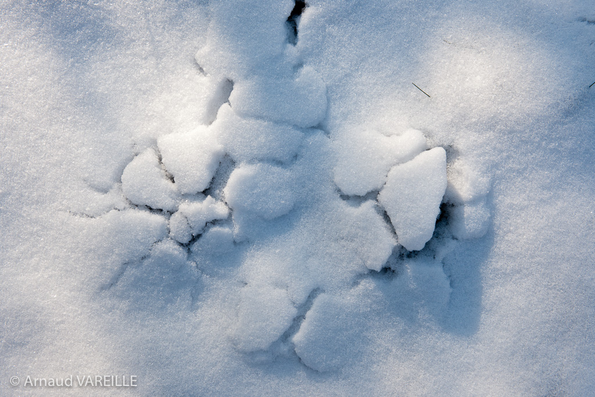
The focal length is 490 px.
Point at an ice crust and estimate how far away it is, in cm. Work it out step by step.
Position in the image: (416, 196)
Edges: (404, 246), (426, 151)
Apparent size = √((426 - 404)² + (246 - 151)²) = 98 px
Physical size ≈ 7.0 cm
Distance from the camera = focal length × physical size / apparent size = 490 × 7.0 / 98 = 35.0 cm
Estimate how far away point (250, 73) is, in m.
0.372
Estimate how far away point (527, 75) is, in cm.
37.9
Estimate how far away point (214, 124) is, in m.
0.367
